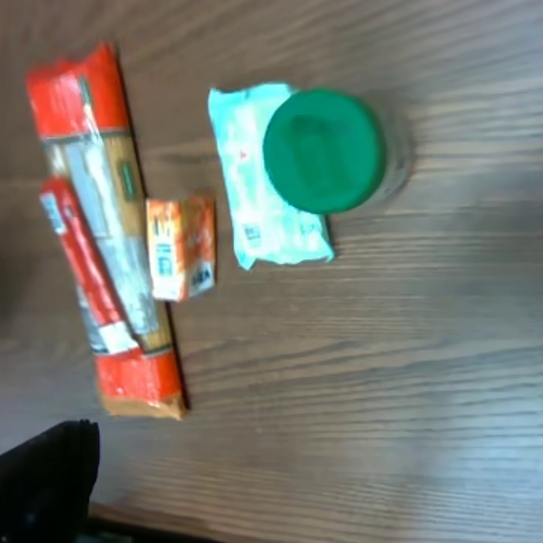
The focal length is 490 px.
- If you ran a tape measure from the lens to each object, which of the pasta package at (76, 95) or the jar would give the larger reading?
- The pasta package
- If the jar were turned to face away from the pasta package, which way would it face in the image, right or left?
- Right
- Looking through the camera, which side of the pasta package does the jar not sit on, left or right?
- Left
- Would a camera move just long enough to touch the pasta package be too short to touch the jar?
- No
